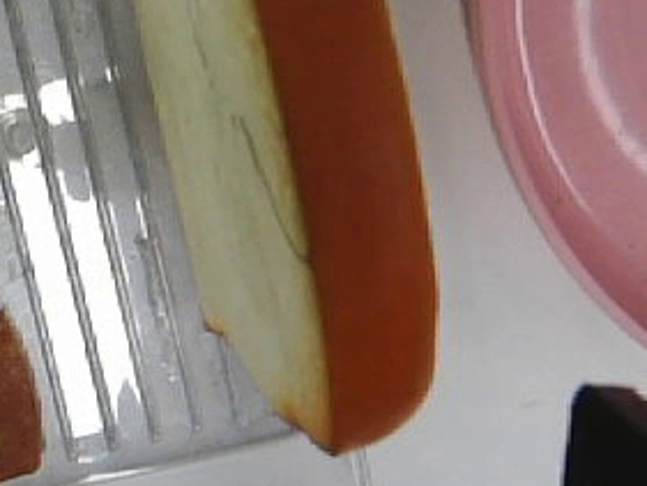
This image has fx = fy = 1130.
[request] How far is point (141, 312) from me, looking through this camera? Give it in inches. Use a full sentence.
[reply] The range from the camera to point (141, 312) is 11.5 inches.
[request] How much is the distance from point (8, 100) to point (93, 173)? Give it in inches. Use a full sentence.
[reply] The actual distance between point (8, 100) and point (93, 173) is close to 1.1 inches.
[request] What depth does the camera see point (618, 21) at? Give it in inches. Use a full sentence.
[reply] Point (618, 21) has a depth from the camera of 11.4 inches.
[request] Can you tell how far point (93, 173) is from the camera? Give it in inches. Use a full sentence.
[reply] Along the camera's viewing axis, point (93, 173) is 11.1 inches out.
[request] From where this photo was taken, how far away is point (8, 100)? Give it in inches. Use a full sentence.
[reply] From the lens, point (8, 100) is about 10.9 inches away.
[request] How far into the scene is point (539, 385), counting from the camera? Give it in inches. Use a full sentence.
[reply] Point (539, 385) is at a depth of 12.1 inches.
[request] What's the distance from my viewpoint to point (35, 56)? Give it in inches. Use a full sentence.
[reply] Looking through the camera, point (35, 56) is about 10.9 inches away.
